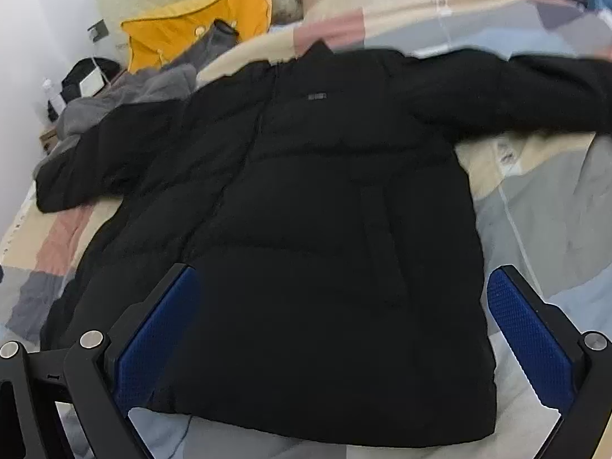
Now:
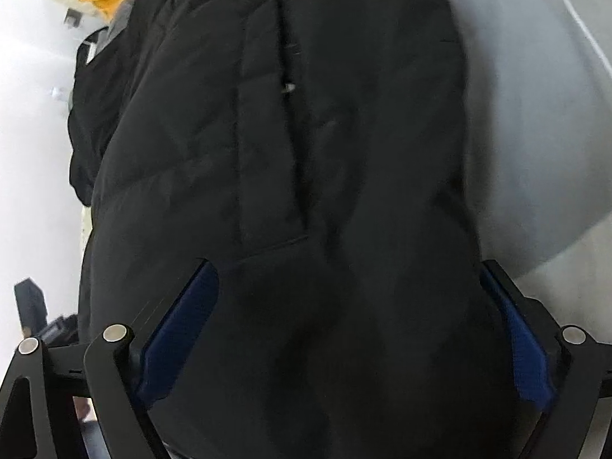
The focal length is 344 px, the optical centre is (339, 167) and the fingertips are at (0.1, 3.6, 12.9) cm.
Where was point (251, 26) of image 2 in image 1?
[365, 195]
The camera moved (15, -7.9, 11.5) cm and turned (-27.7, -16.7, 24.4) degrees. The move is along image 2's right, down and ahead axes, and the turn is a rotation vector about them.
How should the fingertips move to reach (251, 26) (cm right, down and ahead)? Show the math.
In image 1: (365, 195)
Lens distortion: large, but it mostly cancels out here
Without the rotation = (365, 195) rotated by (27.7, 16.7, -24.4) degrees = (449, -20)
Shift in x = 449 - 251 = 198 px
Pixels from centre = 449 - 339 = 110 px
Depth = (focal length × move right - pixels from centre × move ahead) / shift = (344 × 15 - 110 × 11.5) / 198 = (5160 - 1265) / 198 = 3895 / 198 = 19.7 cm
Right of the camera ≈ -5.5 cm
Down from the camera ≈ -8.8 cm
From the fingertips = (right, down, depth) - fingertips = (-5.5, -8.8, 19.7) - (0.1, 3.6, 12.9) = (-5.6, -12.4, 6.8) cm
Would closing now pinch that exact spot? no
